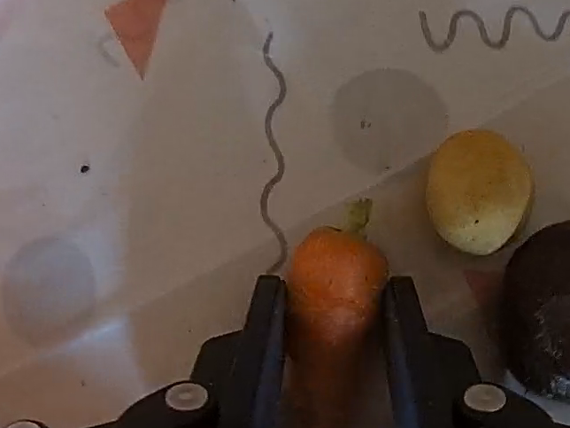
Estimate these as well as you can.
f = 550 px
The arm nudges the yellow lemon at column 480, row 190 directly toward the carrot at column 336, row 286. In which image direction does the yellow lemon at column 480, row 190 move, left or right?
left
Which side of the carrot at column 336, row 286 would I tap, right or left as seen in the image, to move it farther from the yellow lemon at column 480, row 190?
right
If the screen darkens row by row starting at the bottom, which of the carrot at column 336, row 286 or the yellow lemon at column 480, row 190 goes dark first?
the carrot
